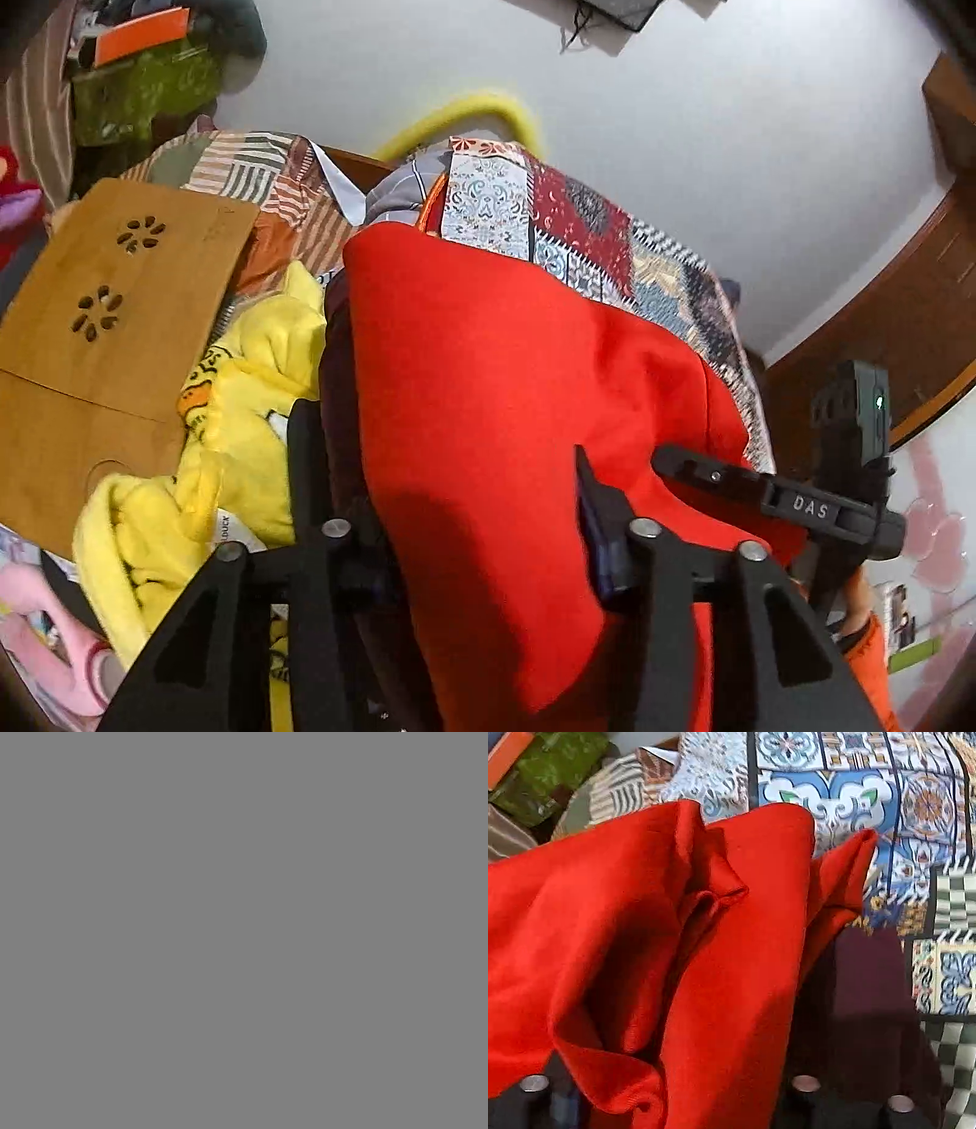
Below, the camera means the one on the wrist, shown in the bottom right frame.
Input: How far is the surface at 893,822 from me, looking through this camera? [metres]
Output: 0.268 metres
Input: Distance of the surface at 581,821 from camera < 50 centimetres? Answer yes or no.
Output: no
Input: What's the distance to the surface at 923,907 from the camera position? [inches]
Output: 9.4 inches
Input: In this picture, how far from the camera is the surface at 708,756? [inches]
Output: 12.0 inches
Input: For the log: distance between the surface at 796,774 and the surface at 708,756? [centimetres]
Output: 9.6 centimetres
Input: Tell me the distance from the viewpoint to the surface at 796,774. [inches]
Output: 10.7 inches
